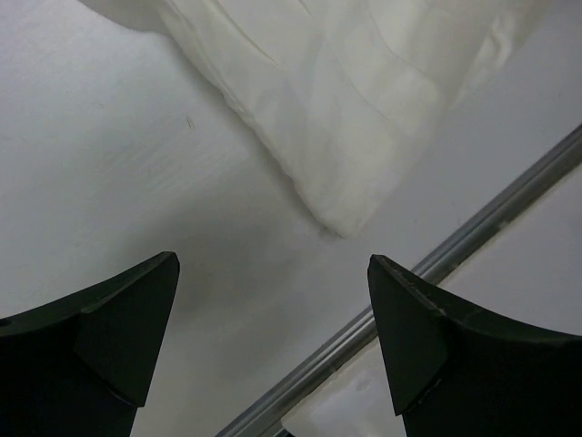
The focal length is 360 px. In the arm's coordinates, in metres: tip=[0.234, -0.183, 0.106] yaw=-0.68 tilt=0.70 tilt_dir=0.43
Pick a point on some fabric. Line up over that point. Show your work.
Fabric: at (346, 86)
Spot straight below the gripper: (227, 210)
Gap right in the image ≈ 0.082 m
Gap up in the image ≈ 0.079 m
Image right, in the arm's axes = (cos(yaw), sin(yaw)) = (cos(-0.68), sin(-0.68)) = (0.778, -0.629)
Image up, in the arm's axes = (-sin(yaw), cos(yaw)) = (0.629, 0.778)
Move = gap right × image right + gap up × image up = 0.082 × (0.778, -0.629) + 0.079 × (0.629, 0.778) = (0.113, 0.010) m
Target = tip + move = (0.234, -0.183) + (0.113, 0.010) = (0.347, -0.173) m
Distance to move = √(0.113² + 0.010²) = 0.113 m
Lined up before moving (within 0.02 m)? 0.113 ≥ 0.02, so no
